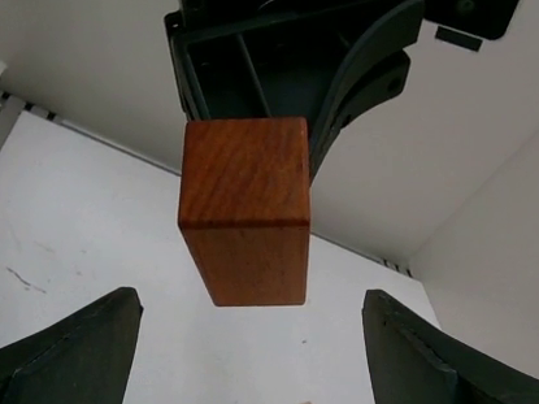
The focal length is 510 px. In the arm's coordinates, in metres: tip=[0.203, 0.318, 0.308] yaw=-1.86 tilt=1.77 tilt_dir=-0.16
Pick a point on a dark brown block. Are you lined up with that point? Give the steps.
Dark brown block: pixel (244, 194)
Going straight down, the gripper lands at: (248, 300)
Gap right in the picture ≈ -0.023 m
Gap up in the picture ≈ -0.008 m (measured parallel to the ground, though from here the point appears above the landing spot)
Picture right, in the arm's axes = (cos(yaw), sin(yaw)) = (cos(-1.86), sin(-1.86)) = (-0.285, -0.958)
Picture up, in the arm's axes = (-sin(yaw), cos(yaw)) = (0.958, -0.285)
Move = gap right × picture right + gap up × picture up = -0.023 × (-0.285, -0.958) + (-0.008) × (0.958, -0.285) = (-0.001, 0.024) m
Goal = tip + move = (0.203, 0.318) + (-0.001, 0.024) = (0.202, 0.342) m
Length of the move = √((-0.001)² + 0.024²) = 0.024 m
Lined up (within 0.02 m)? 0.024 ≥ 0.02, so no
